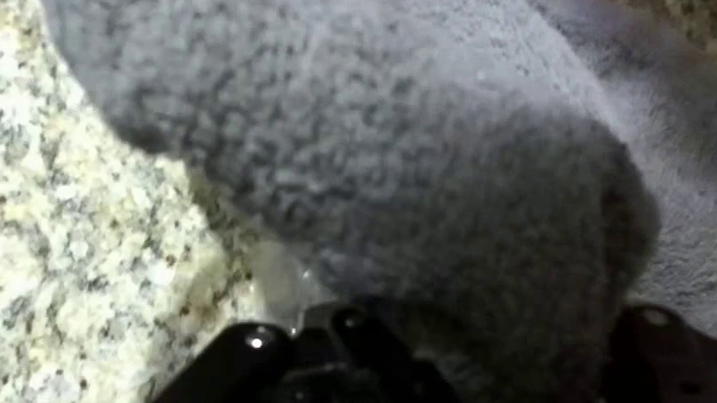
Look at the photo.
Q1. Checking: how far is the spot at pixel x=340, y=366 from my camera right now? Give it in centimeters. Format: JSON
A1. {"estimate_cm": 11.1}

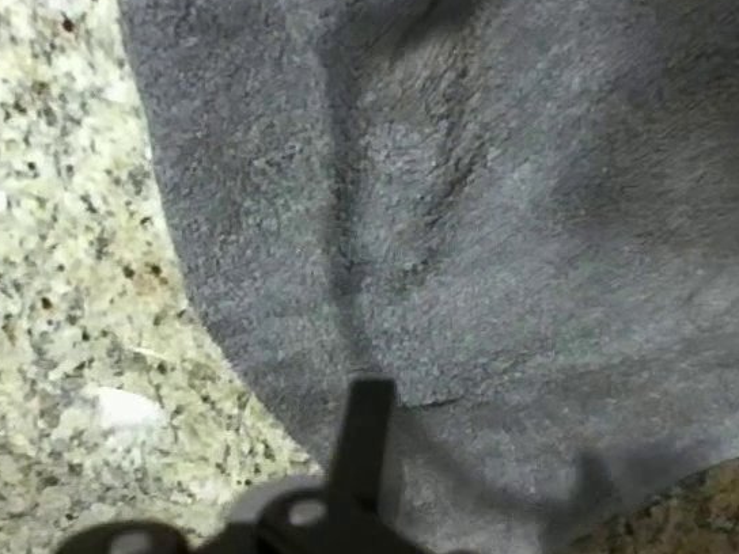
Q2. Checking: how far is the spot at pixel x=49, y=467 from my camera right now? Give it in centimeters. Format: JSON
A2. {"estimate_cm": 48.2}

